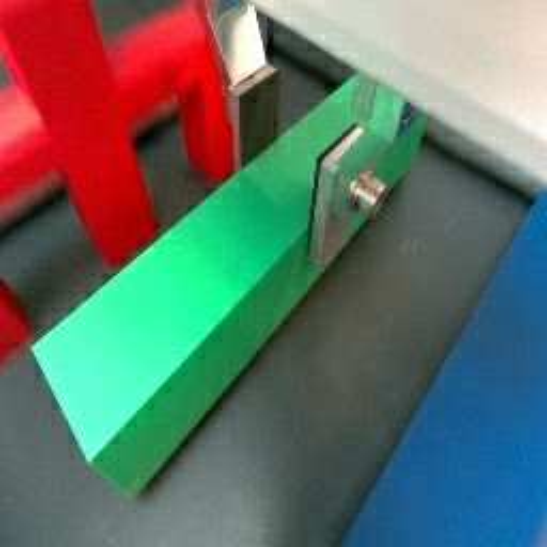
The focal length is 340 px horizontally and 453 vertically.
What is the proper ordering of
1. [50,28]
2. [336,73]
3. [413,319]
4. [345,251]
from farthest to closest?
[336,73] > [345,251] > [413,319] > [50,28]

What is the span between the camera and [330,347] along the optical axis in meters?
0.156

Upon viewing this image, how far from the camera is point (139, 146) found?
232 millimetres

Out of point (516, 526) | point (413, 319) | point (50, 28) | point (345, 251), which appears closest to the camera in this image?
point (516, 526)

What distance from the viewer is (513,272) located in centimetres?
12.7

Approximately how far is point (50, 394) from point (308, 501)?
117 millimetres

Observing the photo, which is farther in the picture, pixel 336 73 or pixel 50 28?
pixel 336 73

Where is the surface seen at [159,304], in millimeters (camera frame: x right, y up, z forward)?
(-40, -8, 123)

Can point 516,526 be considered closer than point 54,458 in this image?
Yes

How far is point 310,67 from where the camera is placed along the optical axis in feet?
0.891

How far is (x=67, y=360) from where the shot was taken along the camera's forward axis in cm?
11.2

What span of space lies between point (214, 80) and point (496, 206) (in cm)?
17.2

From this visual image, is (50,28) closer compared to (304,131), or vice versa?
(50,28)

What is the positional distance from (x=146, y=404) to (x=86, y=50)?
0.102 m

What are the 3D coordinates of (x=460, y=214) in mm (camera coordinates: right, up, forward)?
(113, 27, 195)

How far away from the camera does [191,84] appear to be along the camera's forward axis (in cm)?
16.7

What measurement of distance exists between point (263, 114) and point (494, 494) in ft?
0.450

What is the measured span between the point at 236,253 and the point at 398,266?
9.2cm

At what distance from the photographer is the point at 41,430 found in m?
0.140

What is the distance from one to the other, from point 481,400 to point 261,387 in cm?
8.2

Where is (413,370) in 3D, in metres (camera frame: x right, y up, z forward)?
(0.066, -0.032, 0.149)

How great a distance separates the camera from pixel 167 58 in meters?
0.152

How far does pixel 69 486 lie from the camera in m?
0.130
